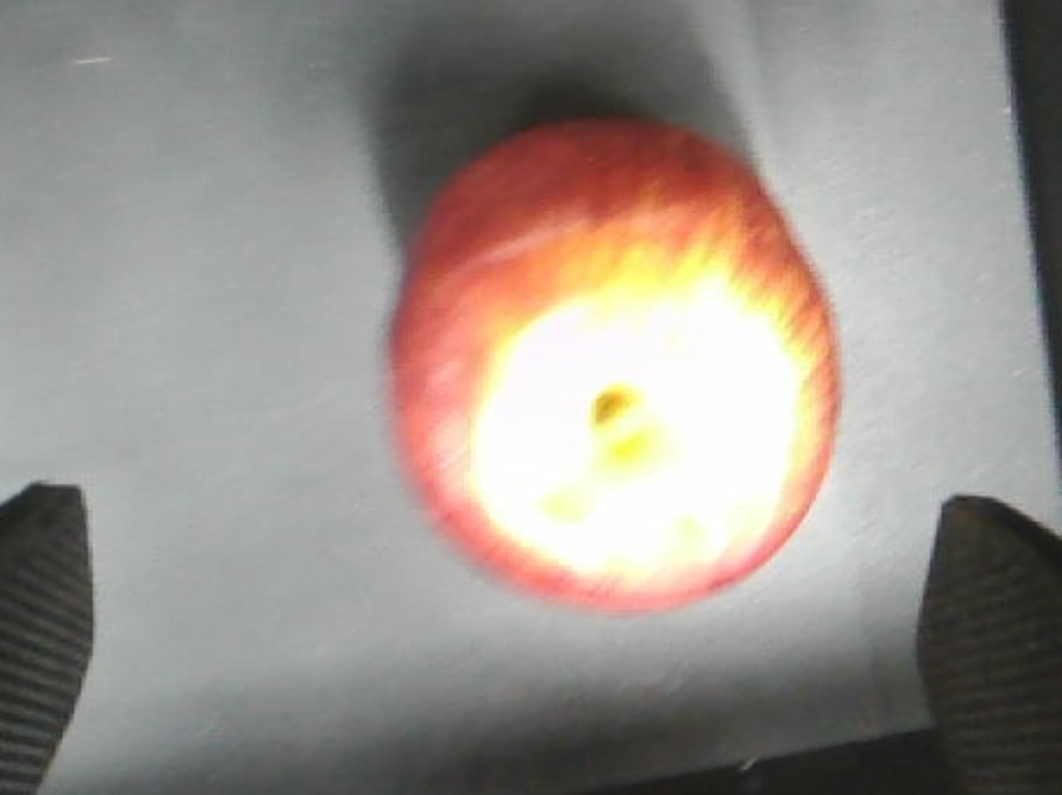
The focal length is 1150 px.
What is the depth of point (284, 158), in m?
0.227
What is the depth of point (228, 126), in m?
0.226
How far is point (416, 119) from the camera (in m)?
0.223
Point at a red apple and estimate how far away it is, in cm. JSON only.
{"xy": [615, 360], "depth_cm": 16.5}
